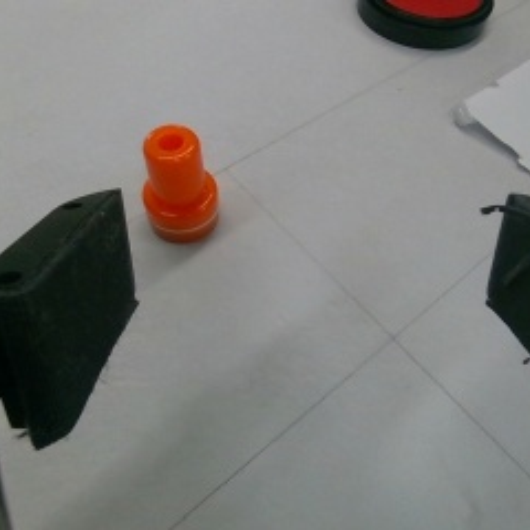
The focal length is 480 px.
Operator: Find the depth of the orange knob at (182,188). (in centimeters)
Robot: 15.1 centimeters.
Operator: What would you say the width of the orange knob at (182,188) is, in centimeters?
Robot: 2.4 centimeters.
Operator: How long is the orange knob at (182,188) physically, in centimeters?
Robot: 3.8 centimeters.
